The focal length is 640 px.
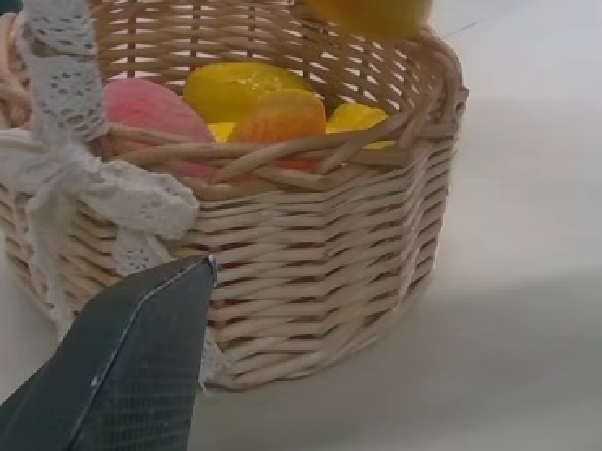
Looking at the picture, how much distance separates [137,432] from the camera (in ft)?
0.235

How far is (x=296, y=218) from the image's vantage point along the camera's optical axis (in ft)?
0.649

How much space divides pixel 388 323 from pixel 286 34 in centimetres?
19.0

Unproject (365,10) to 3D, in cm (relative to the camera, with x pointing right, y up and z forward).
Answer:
(2.2, 7.3, 21.6)

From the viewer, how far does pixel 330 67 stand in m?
0.369

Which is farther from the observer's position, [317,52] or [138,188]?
[317,52]

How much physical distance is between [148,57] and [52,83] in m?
0.187

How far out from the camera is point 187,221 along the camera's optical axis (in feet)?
0.586

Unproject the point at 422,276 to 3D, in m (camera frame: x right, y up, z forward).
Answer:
(0.052, -0.022, 0.270)

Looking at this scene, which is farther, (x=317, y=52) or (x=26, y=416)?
(x=317, y=52)

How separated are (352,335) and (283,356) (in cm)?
2.9

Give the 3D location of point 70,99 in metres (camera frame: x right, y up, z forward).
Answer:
(-0.059, 0.033, 0.172)

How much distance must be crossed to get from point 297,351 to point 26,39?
13.5cm

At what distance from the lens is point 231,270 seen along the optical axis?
20.0cm

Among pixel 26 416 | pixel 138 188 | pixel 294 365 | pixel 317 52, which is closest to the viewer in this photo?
pixel 26 416

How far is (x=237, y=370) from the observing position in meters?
0.231

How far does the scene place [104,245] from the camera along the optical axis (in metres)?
0.195

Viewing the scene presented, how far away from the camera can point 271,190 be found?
188 mm

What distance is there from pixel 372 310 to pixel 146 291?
17.5 centimetres

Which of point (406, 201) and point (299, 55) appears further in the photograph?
point (299, 55)

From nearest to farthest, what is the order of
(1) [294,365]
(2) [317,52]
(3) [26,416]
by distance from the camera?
(3) [26,416] → (1) [294,365] → (2) [317,52]

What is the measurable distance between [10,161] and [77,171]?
0.87 inches

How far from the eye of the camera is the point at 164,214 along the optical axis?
178 millimetres
